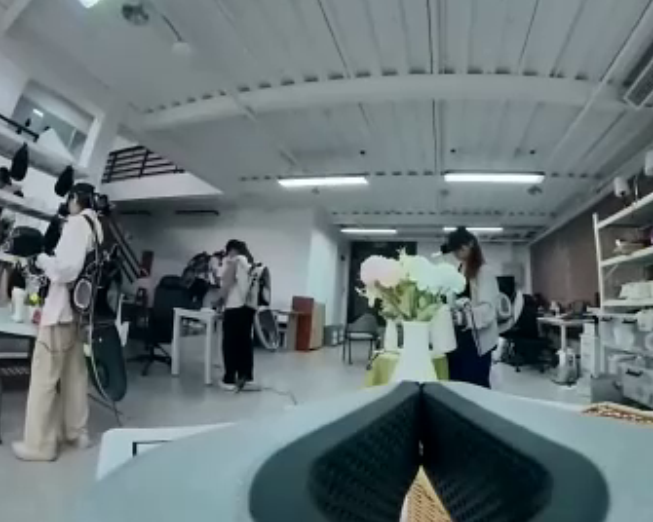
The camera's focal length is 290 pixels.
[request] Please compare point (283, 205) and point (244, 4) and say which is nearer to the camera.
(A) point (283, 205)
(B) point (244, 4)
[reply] B
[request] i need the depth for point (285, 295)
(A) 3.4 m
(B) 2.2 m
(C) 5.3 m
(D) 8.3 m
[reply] C
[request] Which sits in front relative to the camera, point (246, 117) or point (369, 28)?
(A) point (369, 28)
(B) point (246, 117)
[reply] A
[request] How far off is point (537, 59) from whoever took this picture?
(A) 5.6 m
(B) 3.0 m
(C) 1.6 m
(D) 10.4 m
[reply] C
